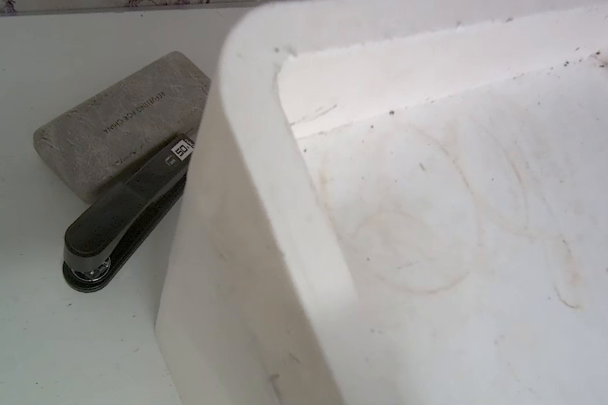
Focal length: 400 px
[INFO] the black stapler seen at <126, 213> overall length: 151 mm.
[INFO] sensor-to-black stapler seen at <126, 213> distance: 299 mm.
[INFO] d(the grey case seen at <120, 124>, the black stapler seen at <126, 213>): 90 mm.
